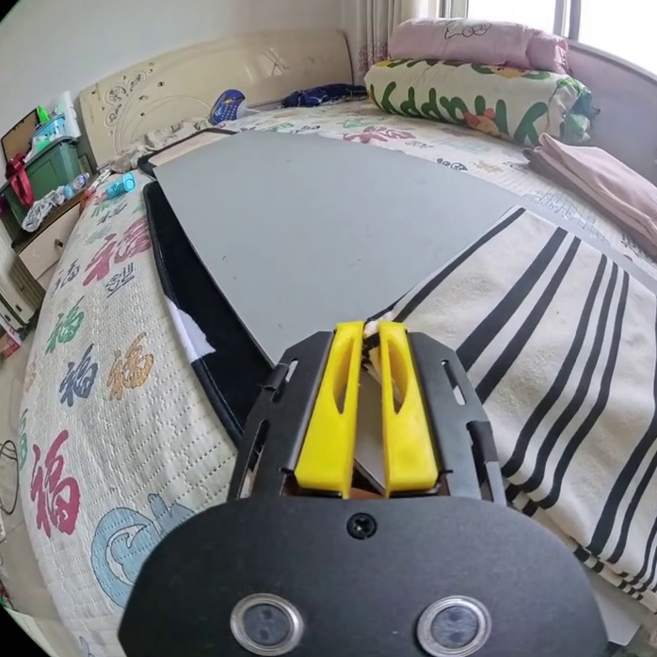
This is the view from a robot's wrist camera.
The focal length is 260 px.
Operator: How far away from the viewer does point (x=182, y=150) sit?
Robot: 132.7 centimetres
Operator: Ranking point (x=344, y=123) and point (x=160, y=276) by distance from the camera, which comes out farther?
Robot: point (x=344, y=123)
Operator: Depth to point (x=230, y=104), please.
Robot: 182.8 centimetres
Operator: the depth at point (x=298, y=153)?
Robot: 78.2 centimetres
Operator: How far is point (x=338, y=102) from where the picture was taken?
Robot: 190.0 centimetres
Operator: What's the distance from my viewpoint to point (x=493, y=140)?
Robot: 89.1 centimetres
